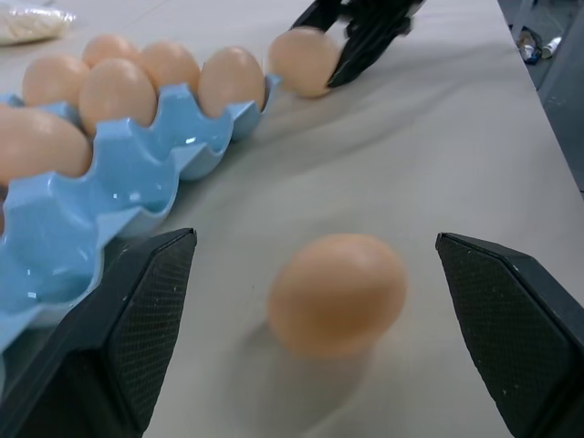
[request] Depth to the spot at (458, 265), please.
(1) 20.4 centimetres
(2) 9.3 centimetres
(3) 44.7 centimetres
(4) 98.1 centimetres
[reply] 2
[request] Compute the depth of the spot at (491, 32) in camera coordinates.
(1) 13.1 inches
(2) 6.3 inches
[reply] 1
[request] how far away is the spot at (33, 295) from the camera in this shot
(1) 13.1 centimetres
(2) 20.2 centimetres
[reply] 1
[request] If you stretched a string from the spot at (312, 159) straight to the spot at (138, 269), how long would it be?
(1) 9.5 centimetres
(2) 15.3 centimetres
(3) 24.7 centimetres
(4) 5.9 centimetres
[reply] 2
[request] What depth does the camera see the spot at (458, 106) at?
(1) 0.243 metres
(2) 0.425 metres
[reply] 1
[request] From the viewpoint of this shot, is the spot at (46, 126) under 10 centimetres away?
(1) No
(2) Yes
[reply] 1
